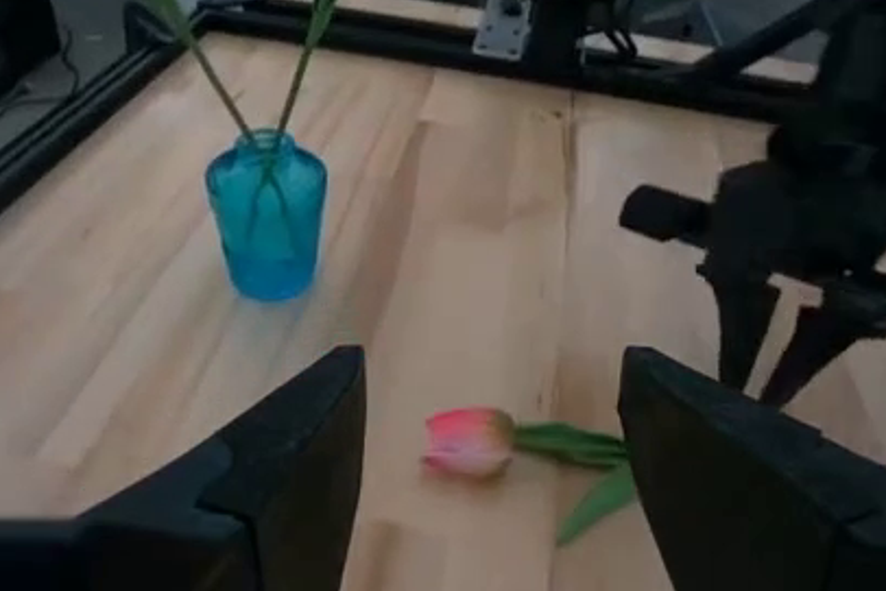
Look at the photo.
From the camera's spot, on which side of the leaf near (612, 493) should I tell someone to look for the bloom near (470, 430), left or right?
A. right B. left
B.
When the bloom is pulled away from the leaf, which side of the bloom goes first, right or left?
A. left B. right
A.
